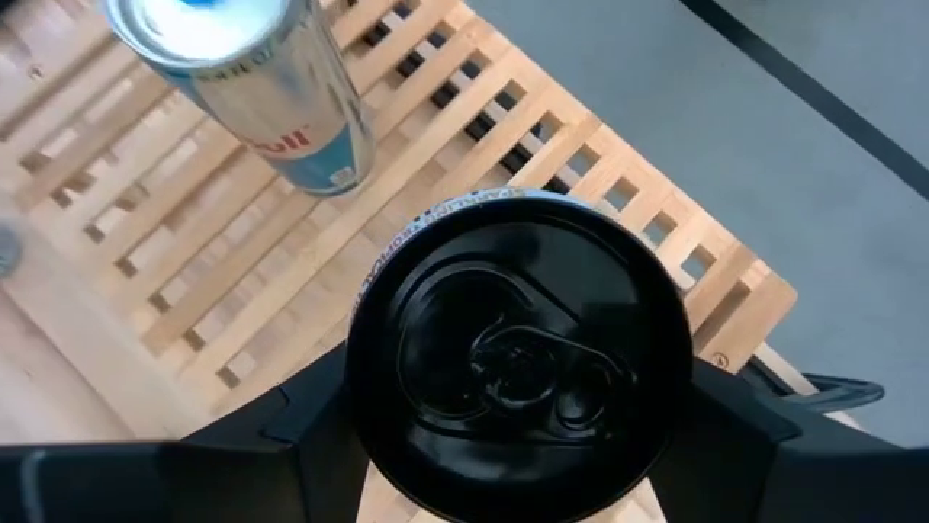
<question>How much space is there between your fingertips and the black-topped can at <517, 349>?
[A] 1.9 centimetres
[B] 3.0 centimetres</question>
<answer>B</answer>
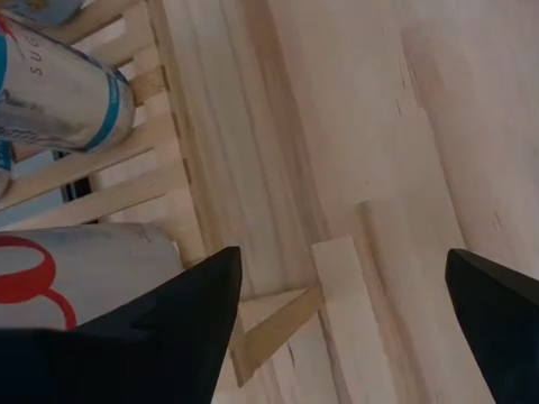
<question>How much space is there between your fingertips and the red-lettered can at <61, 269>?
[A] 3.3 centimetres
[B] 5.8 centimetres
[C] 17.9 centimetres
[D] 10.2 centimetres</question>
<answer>D</answer>
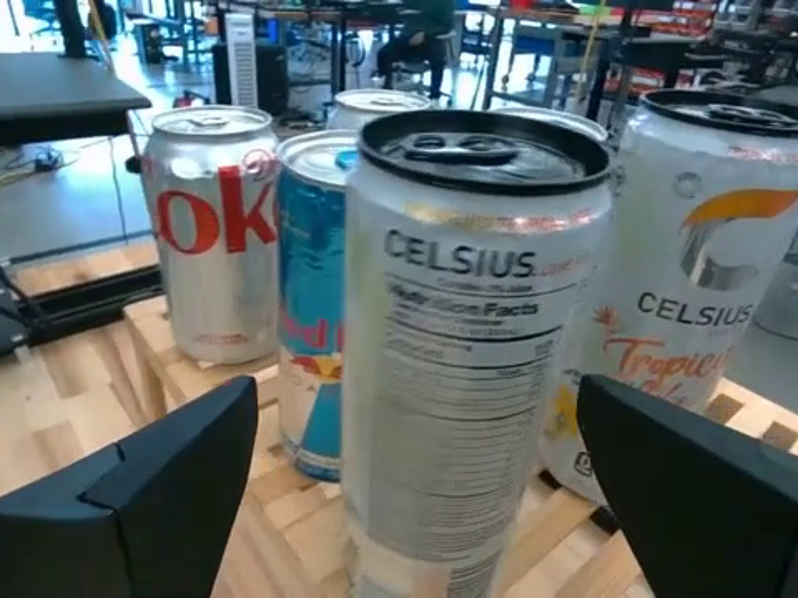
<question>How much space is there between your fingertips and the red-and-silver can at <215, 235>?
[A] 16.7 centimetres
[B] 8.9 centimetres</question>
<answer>A</answer>
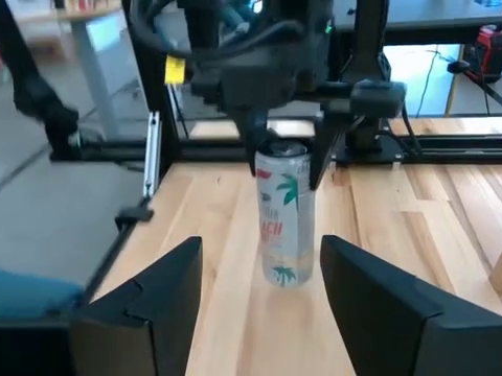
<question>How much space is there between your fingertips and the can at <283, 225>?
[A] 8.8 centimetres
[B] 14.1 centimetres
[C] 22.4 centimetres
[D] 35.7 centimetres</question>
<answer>C</answer>
